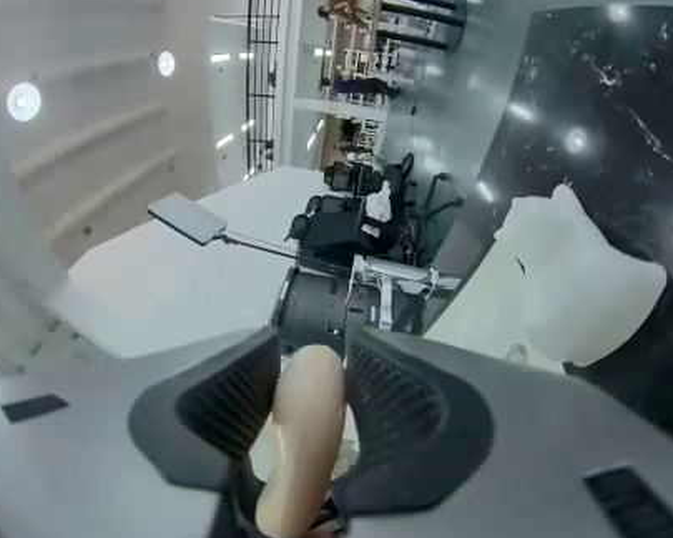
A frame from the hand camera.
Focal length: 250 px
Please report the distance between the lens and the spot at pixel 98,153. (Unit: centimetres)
377.8cm.
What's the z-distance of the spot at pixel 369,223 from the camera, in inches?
About 64.9in.
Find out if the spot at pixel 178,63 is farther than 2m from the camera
Yes.
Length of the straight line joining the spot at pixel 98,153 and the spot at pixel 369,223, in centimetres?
About 628.8cm apart.
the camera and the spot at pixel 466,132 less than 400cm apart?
Yes.
